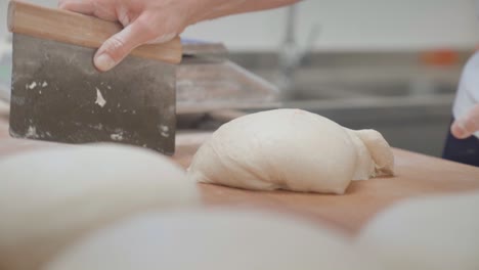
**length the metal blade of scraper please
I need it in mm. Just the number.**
169

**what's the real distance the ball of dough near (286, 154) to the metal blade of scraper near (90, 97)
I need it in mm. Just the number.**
235

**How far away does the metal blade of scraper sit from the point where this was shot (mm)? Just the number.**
1131

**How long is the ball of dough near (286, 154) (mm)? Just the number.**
181

